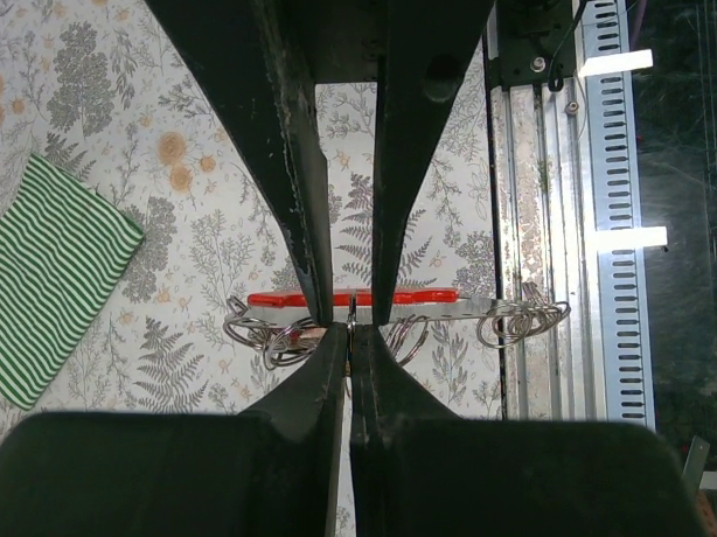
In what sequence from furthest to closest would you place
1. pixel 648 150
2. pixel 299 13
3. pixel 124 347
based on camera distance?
pixel 124 347
pixel 648 150
pixel 299 13

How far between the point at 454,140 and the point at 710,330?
0.972 ft

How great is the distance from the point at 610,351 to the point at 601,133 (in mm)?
209

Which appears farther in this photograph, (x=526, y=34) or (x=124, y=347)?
(x=124, y=347)

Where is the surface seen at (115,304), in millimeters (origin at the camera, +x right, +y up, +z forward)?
(-300, -44, 555)

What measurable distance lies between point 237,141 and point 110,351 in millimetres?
549

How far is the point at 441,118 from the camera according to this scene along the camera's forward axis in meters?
0.095

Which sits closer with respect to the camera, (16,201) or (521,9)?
(521,9)

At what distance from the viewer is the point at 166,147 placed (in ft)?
1.803

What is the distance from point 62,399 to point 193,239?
272mm

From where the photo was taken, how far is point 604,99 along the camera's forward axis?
438 mm

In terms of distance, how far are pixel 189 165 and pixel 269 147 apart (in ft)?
1.593

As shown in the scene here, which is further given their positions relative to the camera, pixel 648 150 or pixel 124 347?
pixel 124 347

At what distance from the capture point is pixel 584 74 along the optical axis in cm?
44.3

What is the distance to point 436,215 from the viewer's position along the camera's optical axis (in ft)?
1.541

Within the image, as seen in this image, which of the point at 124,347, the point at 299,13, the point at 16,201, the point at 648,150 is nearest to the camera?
the point at 299,13

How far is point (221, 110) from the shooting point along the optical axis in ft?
0.308

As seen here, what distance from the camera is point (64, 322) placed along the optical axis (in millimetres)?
563

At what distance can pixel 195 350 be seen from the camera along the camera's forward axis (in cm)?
52.6

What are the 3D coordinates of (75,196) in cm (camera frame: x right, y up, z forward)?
(-35.1, 8.9, 55.9)

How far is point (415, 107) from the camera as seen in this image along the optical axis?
0.305 ft

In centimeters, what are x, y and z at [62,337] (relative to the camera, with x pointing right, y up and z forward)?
(-37.2, -8.7, 56.3)

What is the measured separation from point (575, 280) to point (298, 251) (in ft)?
1.263
